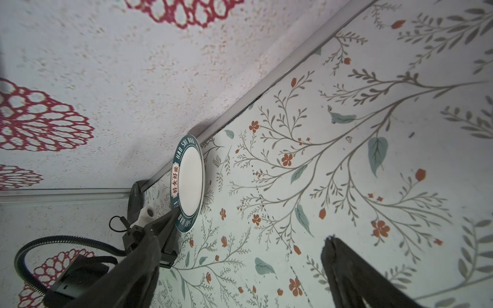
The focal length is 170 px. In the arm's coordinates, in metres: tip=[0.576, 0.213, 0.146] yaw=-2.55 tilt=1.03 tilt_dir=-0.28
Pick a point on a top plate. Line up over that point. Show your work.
Top plate: pixel (187, 168)
Spot straight below the gripper: (329, 223)
Offset right in the picture ≈ -0.287 m
Offset up in the picture ≈ 0.082 m
Picture right, in the arm's axes = (cos(yaw), sin(yaw)) = (cos(-2.55), sin(-2.55)) = (-0.830, -0.558)
Picture up, in the arm's axes = (-sin(yaw), cos(yaw)) = (0.558, -0.830)
Move = offset right × picture right + offset up × picture up = -0.287 × (-0.830, -0.558) + 0.082 × (0.558, -0.830) = (0.284, 0.092) m
New position = tip + move = (0.576, 0.213) + (0.284, 0.092) = (0.860, 0.305) m
Length of the move = √(0.284² + 0.092²) = 0.299 m
Lined up to begin with (within 0.02 m)? 0.299 ≥ 0.02, so no
